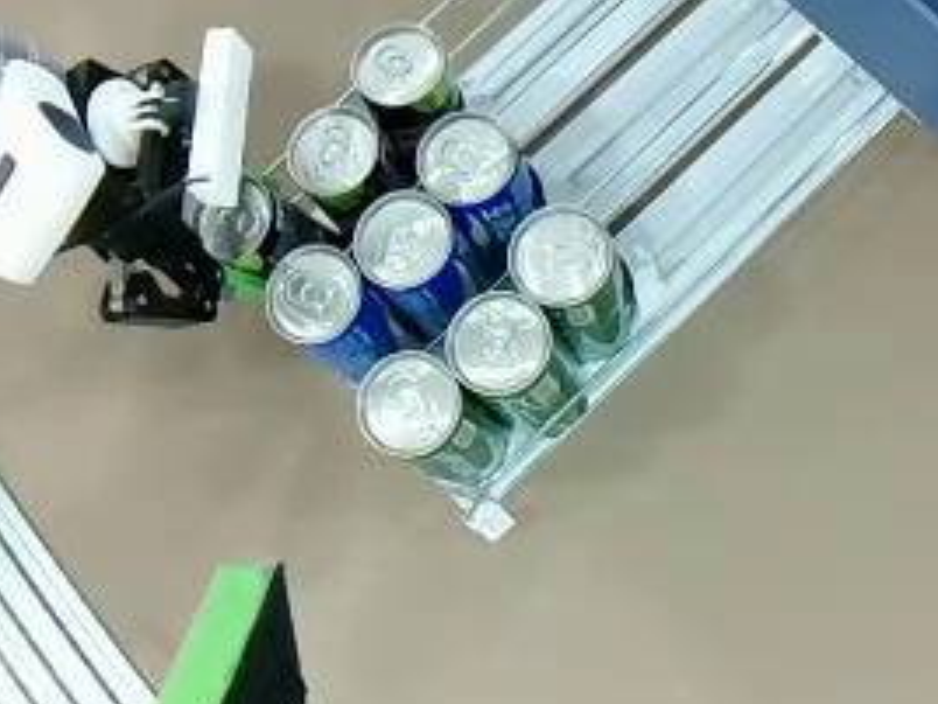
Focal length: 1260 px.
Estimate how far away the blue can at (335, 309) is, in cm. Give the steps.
True size: about 4.4 cm
Endpoints: (301, 344), (363, 282)
Size in the image = sqrt((363 - 301)^2 + (344 - 282)^2) = 88 px
Depth = focal length * true size / size in the image = 1260 * 4.4 / 88 = 63.0 cm
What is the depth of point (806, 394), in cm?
72.1
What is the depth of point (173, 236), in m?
0.582
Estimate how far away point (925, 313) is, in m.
0.726
